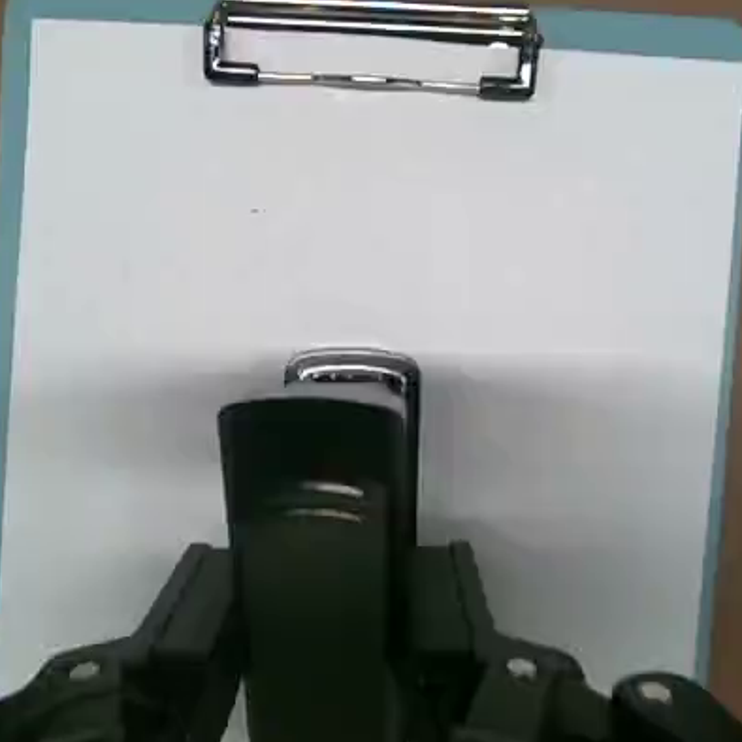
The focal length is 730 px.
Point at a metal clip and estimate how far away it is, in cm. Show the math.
Location: (373, 12)
Edge pixels: (206, 23), (541, 42)
Size in the image = √((541 − 206)² + (42 − 23)²) = 336 px
Actual size ≈ 9.5 cm
Distance = focal length × actual size / size in the image = 730 × 9.5 / 336 = 20.6 cm
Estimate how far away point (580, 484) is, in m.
0.214
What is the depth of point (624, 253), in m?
0.212
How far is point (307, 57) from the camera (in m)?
0.212
